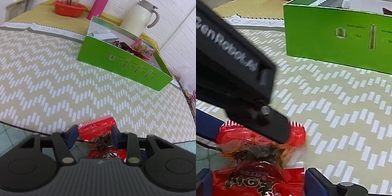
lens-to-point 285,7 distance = 29.9 centimetres.
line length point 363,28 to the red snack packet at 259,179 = 20.4 centimetres.
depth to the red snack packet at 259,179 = 14.3 centimetres.
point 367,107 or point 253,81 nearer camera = Point 253,81.
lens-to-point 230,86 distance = 9.9 centimetres.
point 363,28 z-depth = 27.2 centimetres.
